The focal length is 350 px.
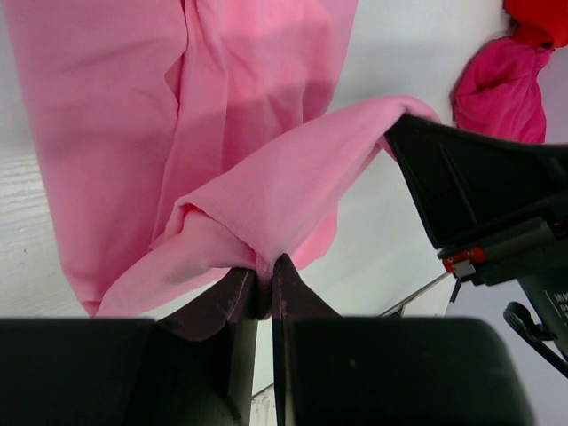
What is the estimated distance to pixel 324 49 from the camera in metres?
0.264

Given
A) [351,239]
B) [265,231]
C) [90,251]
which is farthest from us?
[351,239]

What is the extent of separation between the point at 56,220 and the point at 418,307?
595 millimetres

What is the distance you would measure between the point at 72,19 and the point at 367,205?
319 millimetres

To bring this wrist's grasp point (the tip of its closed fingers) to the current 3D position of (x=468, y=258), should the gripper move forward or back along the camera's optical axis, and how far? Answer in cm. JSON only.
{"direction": "forward", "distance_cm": 2.1}

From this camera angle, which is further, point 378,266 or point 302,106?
point 378,266

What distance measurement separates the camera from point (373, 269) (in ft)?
1.539

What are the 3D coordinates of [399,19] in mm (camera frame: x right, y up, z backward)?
(108, 180, -311)

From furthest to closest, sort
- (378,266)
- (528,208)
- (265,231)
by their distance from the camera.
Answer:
(378,266) > (528,208) > (265,231)

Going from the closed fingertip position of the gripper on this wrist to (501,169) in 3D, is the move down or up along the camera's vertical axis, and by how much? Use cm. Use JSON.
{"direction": "up", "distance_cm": 4.0}

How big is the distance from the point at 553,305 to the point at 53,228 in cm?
26.8

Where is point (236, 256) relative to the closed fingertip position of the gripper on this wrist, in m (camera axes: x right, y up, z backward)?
(-0.011, 0.003, 0.023)

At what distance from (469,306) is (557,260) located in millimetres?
641

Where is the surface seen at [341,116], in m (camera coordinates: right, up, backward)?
(0.029, 0.049, -0.167)

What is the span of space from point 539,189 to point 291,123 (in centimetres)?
16.7

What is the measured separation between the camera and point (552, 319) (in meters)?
0.162

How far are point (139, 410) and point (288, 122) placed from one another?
9.78 inches

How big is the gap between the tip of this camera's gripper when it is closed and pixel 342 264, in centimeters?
28.2

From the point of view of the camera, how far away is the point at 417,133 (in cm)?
18.9

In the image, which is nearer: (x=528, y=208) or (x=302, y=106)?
(x=528, y=208)

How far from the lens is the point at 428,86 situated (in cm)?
37.7

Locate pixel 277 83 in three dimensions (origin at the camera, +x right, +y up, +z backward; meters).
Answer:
(-0.002, 0.099, -0.253)

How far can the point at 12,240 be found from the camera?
0.195 metres

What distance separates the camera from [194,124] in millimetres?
227

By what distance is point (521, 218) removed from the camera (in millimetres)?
157

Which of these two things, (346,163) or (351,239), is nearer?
(346,163)

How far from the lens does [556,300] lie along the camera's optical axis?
15.7 centimetres
